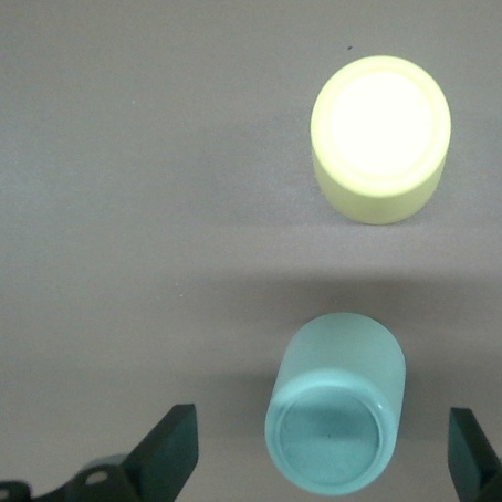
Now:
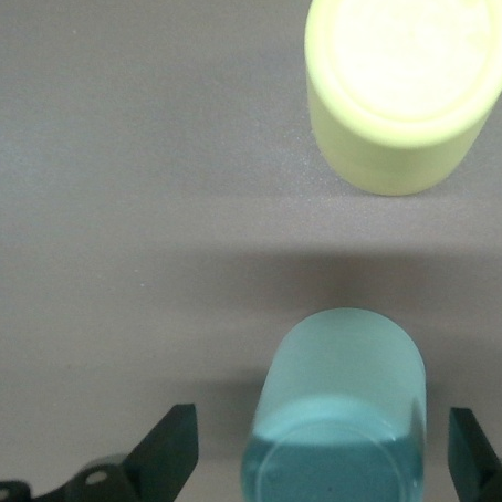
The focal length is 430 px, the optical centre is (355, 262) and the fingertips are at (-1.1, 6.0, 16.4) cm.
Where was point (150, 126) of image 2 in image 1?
[189, 172]
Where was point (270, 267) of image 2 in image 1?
[281, 280]
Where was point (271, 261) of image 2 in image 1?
[282, 276]
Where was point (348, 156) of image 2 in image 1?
[342, 200]
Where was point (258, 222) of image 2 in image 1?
[272, 246]
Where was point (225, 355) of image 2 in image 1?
[245, 351]
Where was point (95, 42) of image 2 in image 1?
[148, 109]
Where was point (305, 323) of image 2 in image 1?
[310, 324]
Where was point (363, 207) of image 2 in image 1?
[354, 233]
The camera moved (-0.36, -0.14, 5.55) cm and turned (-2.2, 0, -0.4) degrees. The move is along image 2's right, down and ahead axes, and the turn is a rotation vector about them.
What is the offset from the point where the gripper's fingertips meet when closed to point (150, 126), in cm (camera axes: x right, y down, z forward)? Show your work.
In image 1: (189, 172)
Lens distortion: small
With the camera's turn undone = (189, 172) rotated by (2.2, 0, 0.4) degrees = (188, 153)
Shift in x = 188 - 150 = 38 px
Pixels from centre = 188 - 355 = -167 px
Depth = (focal length × move right - pixels from centre × move ahead) / shift = (430 × (-0.36) - (-167) × 5.55) / 38 = (-154.8 - (-926.85)) / 38 = 772.05 / 38 = 20.3 cm
Right of the camera = (x - centre x) × depth / focal length = (150 - 355) × 20.3 / 430 = -9.7 cm
Down from the camera = (y - centre y) × depth / focal length = (126 - 262) × 20.3 / 430 = -6.4 cm
From the fingertips = (right, down, depth) - fingertips = (-9.7, -6.4, 20.3) - (-1.1, 6.0, 16.4) = (-8.6, -12.4, 3.9) cm
Would closing now pinch that exact spot? no
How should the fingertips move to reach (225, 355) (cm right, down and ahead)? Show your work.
In image 1: (245, 351)
Lens distortion: small
With the camera's turn undone = (245, 351) rotated by (2.2, 0, 0.4) degrees = (245, 333)
Shift in y = 333 - 355 = -22 px
Pixels from centre = 333 - 262 = 71 px
Depth = (focal length × move down - pixels from centre × move ahead) / shift = (430 × (-0.14) - 71 × 5.55) / (-22) = (-60.2 - 394.05) / (-22) = -454.25 / (-22) = 20.6 cm
Right of the camera = (x - centre x) × depth / focal length = (225 - 355) × 20.6 / 430 = -6.2 cm
Down from the camera = (y - centre y) × depth / focal length = (355 - 262) × 20.6 / 430 = 4.5 cm
From the fingertips = (right, down, depth) - fingertips = (-6.2, 4.5, 20.6) - (-1.1, 6.0, 16.4) = (-5.1, -1.5, 4.2) cm
Would closing now pinch that exact spot? no
